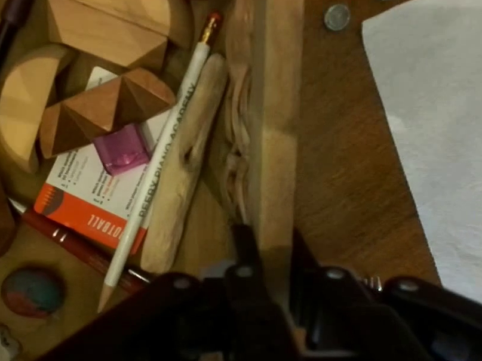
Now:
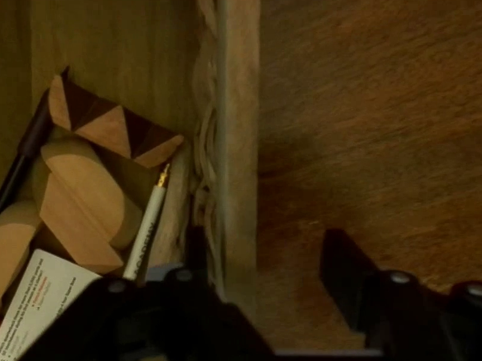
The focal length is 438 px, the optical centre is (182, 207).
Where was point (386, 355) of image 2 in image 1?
on the gripper
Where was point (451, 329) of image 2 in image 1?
on the gripper
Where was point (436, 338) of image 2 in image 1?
on the gripper
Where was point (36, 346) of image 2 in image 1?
on the gripper
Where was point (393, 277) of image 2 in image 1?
on the gripper
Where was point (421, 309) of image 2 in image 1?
on the gripper
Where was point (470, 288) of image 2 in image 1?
on the gripper
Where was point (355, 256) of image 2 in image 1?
on the gripper
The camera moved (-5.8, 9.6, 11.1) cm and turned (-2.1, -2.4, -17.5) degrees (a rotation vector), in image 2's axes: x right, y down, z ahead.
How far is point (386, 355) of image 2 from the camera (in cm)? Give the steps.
Same point in image 1: it moves with the camera, so can't triangulate
Estimated depth: about 9.6 cm
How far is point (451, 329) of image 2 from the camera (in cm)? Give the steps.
Same point in image 1: it moves with the camera, so can't triangulate
Estimated depth: about 11.5 cm
